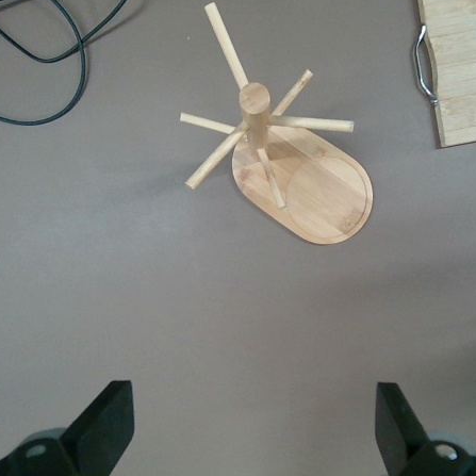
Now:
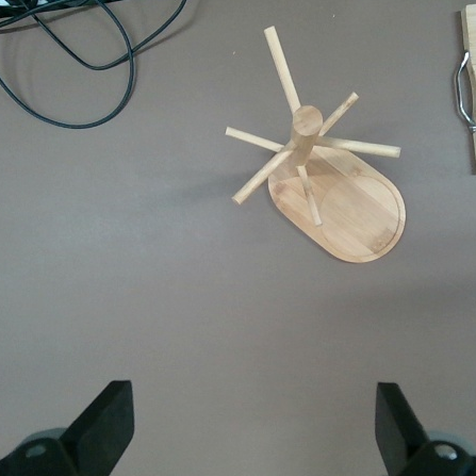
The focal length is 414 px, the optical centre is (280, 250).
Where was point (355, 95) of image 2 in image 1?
[309, 72]
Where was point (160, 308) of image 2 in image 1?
[131, 303]
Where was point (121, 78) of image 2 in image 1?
[73, 70]
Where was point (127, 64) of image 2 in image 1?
[78, 55]
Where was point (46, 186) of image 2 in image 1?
[3, 187]
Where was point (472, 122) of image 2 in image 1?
[433, 96]
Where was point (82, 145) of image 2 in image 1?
[38, 142]
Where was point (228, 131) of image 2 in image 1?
[182, 117]
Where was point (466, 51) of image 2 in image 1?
[423, 24]
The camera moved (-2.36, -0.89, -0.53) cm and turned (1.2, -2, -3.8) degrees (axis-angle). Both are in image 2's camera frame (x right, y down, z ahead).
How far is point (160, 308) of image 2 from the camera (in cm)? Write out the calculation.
Same point in image 1: (131, 303)
Lens distortion: small
With the camera's turn undone = (131, 303) rotated by (-1.2, 2, 3.8) degrees = (143, 302)
Parallax in x = 143 - 160 = -17 px
Pixels from centre = 143 - 280 = -137 px
Depth = (focal length × move right - pixels from centre × move ahead) / parallax = (414 × (-2.36) - (-137) × (-0.53)) / (-17) = (-977.04 - 72.61) / (-17) = -1049.65 / (-17) = 61.7 cm
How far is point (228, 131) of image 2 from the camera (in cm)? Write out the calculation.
Same point in image 1: (182, 117)
Lens distortion: small
With the camera's turn undone = (182, 117) rotated by (-1.2, 2, 3.8) degrees = (206, 122)
Parallax in x = 206 - 228 = -22 px
Pixels from centre = 206 - 280 = -74 px
Depth = (focal length × move right - pixels from centre × move ahead) / parallax = (414 × (-2.36) - (-74) × (-0.53)) / (-22) = (-977.04 - 39.22) / (-22) = -1016.26 / (-22) = 46.2 cm
